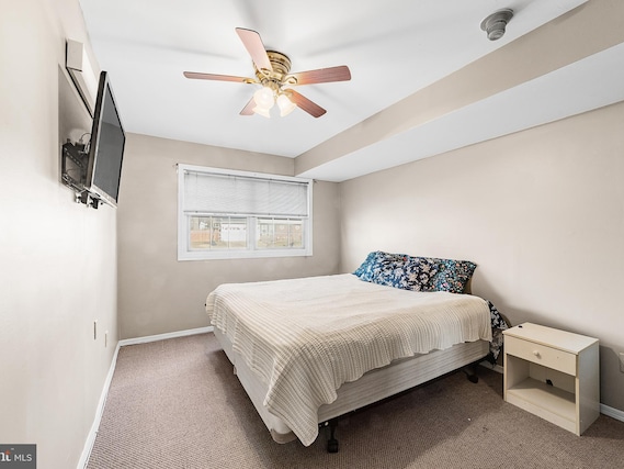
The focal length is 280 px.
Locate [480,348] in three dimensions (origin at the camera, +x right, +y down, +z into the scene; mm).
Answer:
(1467, 993, 2405)

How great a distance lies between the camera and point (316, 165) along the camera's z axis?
3714mm

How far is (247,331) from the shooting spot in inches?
73.7

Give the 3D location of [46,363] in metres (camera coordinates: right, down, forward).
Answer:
(-1.00, 0.48, 1.04)

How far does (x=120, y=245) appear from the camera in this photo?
3.14 m

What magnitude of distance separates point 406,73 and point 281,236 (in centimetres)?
281

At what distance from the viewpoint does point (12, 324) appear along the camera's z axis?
2.59 ft

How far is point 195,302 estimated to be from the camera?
3541 mm

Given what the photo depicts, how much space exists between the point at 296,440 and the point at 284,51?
248 centimetres

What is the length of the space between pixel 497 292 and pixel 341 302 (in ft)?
4.91

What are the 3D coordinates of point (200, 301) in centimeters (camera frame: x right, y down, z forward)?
(-145, 87, 357)

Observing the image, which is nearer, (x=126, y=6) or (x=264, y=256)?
(x=126, y=6)

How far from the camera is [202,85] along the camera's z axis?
7.31 feet

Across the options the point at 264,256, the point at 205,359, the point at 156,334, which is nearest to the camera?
the point at 205,359

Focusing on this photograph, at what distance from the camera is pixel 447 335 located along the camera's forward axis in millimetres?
2072

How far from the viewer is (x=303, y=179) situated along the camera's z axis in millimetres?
4375

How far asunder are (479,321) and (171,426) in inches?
95.5

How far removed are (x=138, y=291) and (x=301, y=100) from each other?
9.26ft

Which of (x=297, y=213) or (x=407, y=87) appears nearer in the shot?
(x=407, y=87)

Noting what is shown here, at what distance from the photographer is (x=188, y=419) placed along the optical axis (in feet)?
6.24

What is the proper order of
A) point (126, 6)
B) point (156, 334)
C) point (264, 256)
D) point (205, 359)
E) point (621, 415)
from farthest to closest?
point (264, 256) > point (156, 334) > point (205, 359) > point (621, 415) > point (126, 6)

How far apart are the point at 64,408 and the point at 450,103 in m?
2.89
